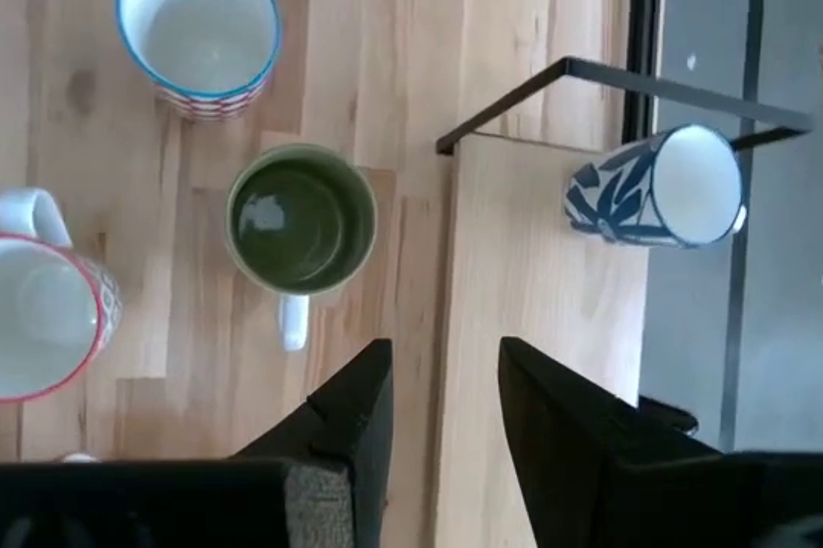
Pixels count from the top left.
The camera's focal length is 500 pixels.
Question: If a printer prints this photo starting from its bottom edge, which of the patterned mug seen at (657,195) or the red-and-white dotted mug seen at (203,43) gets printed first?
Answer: the patterned mug

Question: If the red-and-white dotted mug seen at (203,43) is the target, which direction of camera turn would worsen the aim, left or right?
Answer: right

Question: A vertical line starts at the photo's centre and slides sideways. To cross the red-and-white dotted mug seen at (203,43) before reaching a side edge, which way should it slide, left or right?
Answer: left

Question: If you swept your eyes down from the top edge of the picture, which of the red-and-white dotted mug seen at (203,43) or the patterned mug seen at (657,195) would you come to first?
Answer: the red-and-white dotted mug

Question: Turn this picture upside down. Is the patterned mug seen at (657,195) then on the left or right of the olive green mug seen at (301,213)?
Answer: left

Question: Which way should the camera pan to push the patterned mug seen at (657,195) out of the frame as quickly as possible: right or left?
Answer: left

